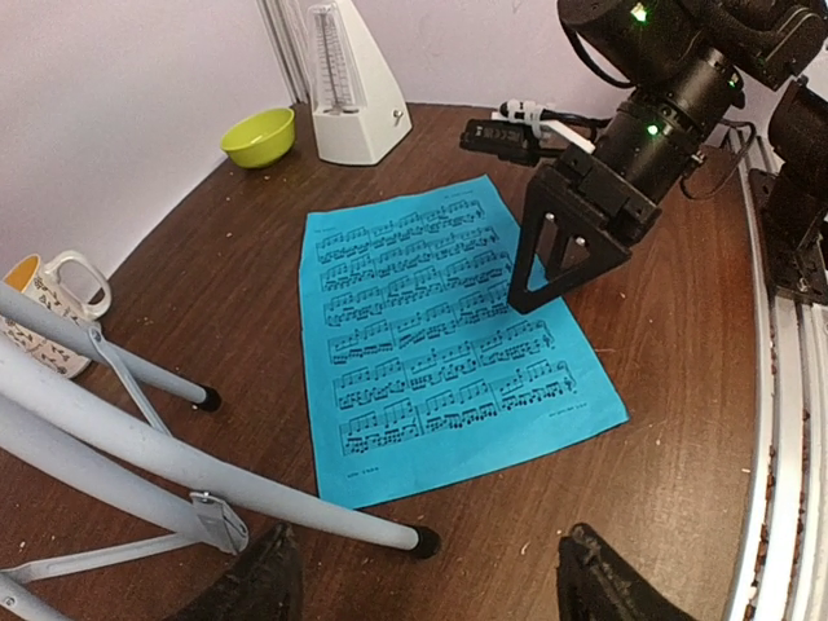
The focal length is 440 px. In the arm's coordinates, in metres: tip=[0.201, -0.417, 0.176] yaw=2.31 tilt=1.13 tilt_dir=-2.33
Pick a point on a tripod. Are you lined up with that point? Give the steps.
Tripod: pixel (56, 423)
Spot straight below the gripper: (474, 597)
Gap right in the picture ≈ -0.093 m
Gap up in the picture ≈ 0.015 m
Picture right, in the arm's axes = (cos(yaw), sin(yaw)) = (cos(2.31), sin(2.31)) = (-0.674, 0.739)
Picture up, in the arm's axes = (-sin(yaw), cos(yaw)) = (-0.739, -0.674)
Move = gap right × picture right + gap up × picture up = -0.093 × (-0.674, 0.739) + 0.015 × (-0.739, -0.674) = (0.052, -0.079) m
Goal = tip + move = (0.201, -0.417) + (0.052, -0.079) = (0.253, -0.496) m
Distance to move = √(0.052² + (-0.079)²) = 0.095 m
Lined up (within 0.02 m)? 0.095 ≥ 0.02, so no
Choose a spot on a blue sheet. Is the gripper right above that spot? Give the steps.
Blue sheet: pixel (437, 387)
Spot straight below the gripper: (474, 597)
Gap right in the picture ≈ -0.019 m
Gap up in the picture ≈ 0.143 m
Picture right, in the arm's axes = (cos(yaw), sin(yaw)) = (cos(2.31), sin(2.31)) = (-0.674, 0.739)
Picture up, in the arm's axes = (-sin(yaw), cos(yaw)) = (-0.739, -0.674)
Move = gap right × picture right + gap up × picture up = -0.019 × (-0.674, 0.739) + 0.143 × (-0.739, -0.674) = (-0.093, -0.110) m
Goal = tip + move = (0.201, -0.417) + (-0.093, -0.110) = (0.108, -0.527) m
Distance to move = √((-0.093)² + (-0.110)²) = 0.144 m
Lined up (within 0.02 m)? 0.144 ≥ 0.02, so no
